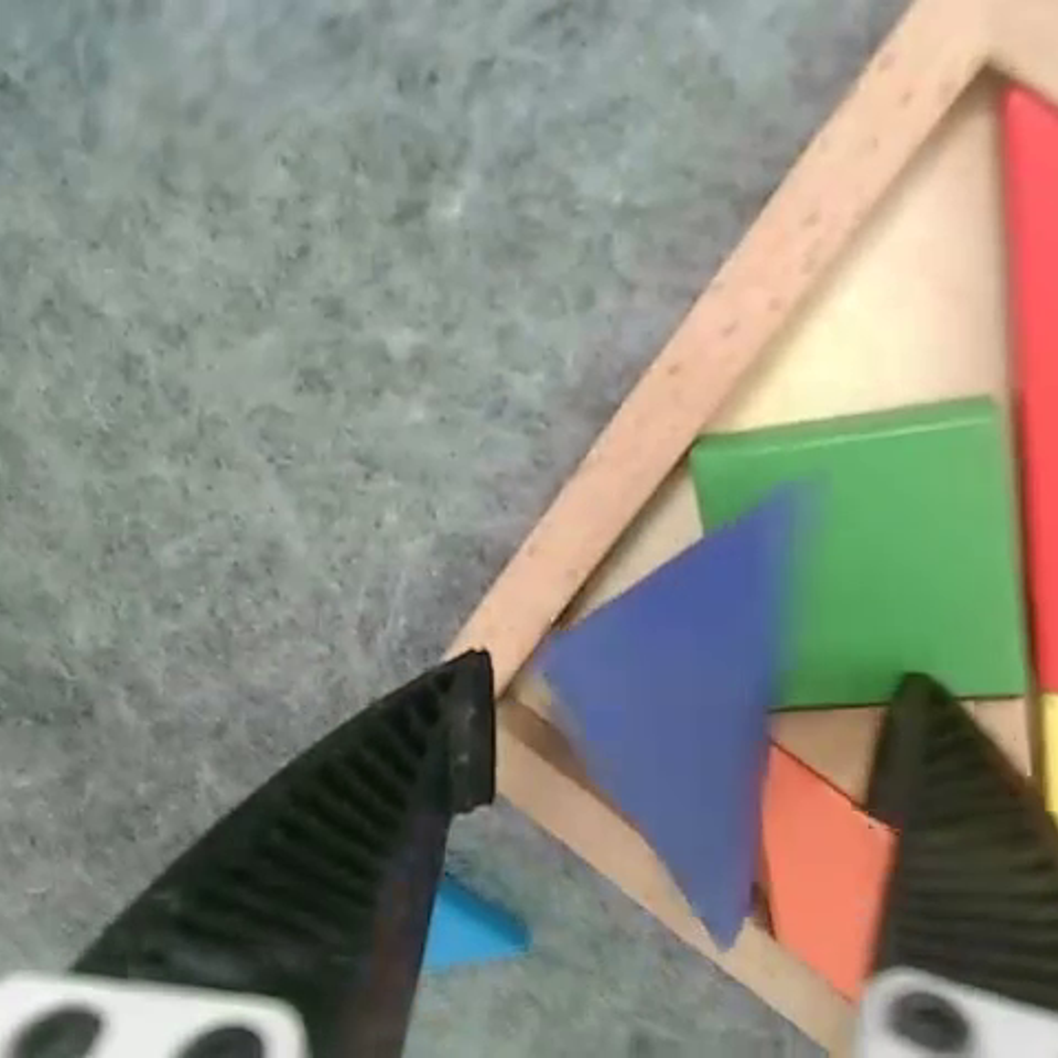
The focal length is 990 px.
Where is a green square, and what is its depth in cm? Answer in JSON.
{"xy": [880, 552], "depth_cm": 12.8}
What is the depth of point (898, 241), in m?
0.12
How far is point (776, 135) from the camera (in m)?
0.13
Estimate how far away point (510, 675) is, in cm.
14.9
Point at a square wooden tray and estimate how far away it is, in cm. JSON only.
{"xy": [728, 333], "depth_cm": 12.8}
